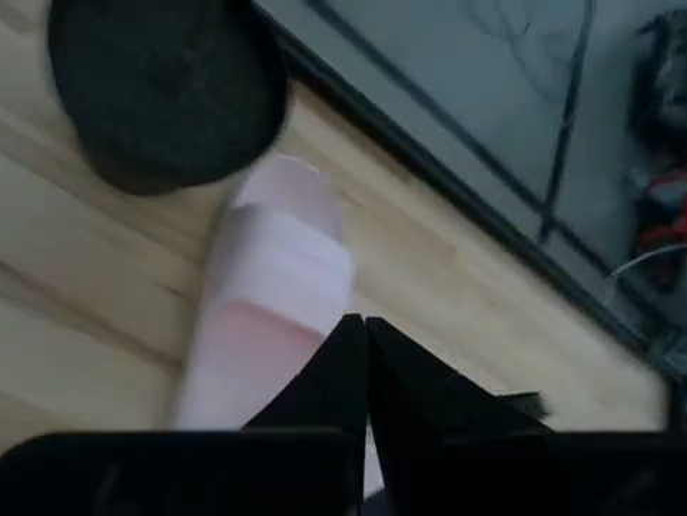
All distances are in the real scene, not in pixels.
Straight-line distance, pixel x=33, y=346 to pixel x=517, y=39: 2.5 m.
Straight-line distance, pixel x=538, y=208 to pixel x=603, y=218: 0.6 m.
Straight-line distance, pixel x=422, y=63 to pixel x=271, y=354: 1.8 m.
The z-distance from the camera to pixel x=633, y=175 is 2.7 m.
